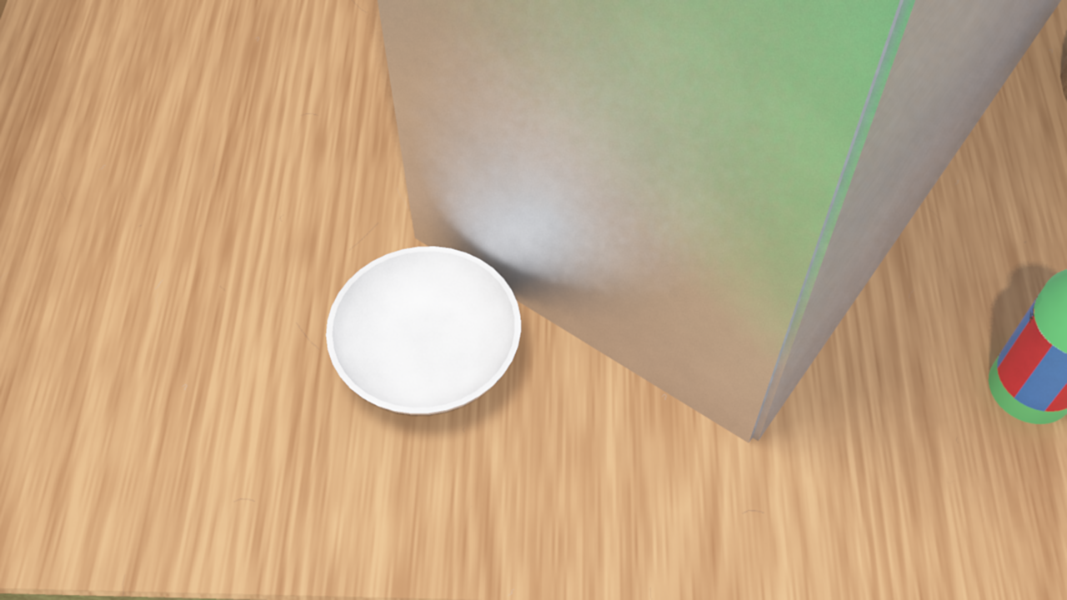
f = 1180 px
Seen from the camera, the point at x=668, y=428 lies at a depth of 24.8 inches.
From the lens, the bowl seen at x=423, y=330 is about 25.9 inches away.
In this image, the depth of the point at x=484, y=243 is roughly 25.5 inches.
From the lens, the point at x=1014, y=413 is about 24.8 inches away.
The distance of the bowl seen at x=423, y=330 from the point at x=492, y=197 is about 3.8 inches.
